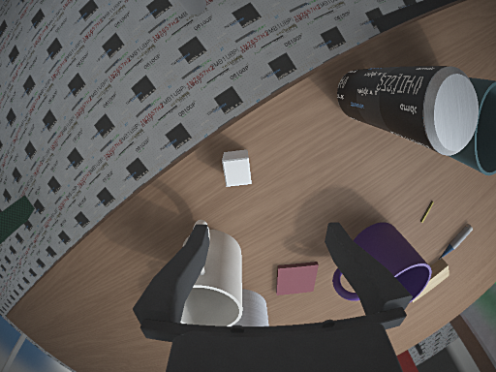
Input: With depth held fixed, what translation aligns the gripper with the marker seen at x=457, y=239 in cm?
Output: 35.3cm right, then 11.6cm down
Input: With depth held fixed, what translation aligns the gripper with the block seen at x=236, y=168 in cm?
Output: 2.3cm left, then 1.7cm up
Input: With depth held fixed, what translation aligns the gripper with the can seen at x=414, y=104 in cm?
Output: 7.8cm right, then 8.8cm up
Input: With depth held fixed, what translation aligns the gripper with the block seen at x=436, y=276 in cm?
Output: 32.2cm right, then 18.3cm down
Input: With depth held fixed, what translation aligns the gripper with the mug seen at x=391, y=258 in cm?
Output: 14.5cm right, then 7.4cm down
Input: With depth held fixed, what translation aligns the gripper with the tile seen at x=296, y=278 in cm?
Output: 5.3cm right, then 14.8cm down
